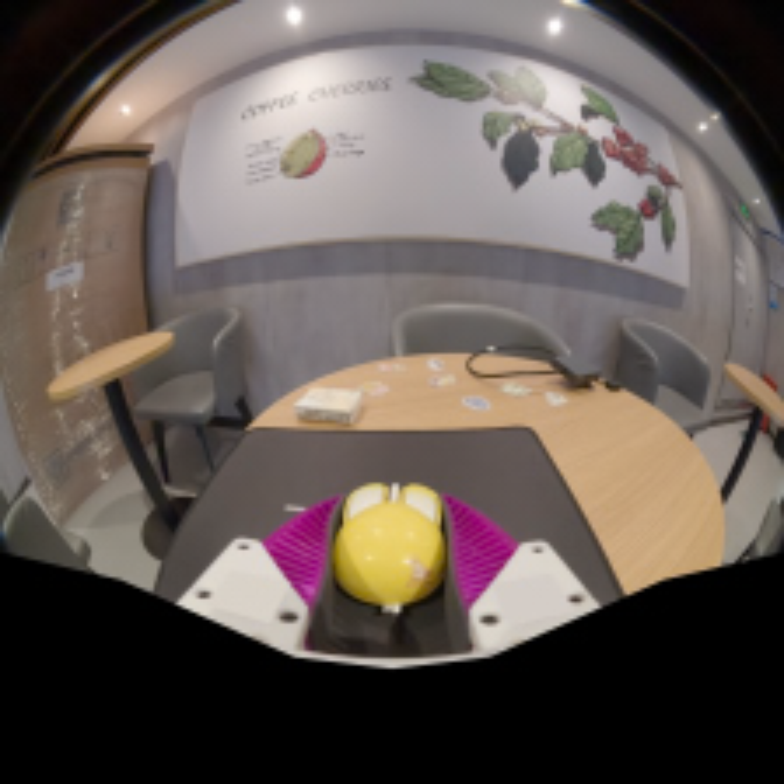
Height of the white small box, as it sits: 19 mm.
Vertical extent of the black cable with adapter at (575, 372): 34 mm.
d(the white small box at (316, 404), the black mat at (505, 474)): 197 mm.
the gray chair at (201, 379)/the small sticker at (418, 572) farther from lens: The gray chair.
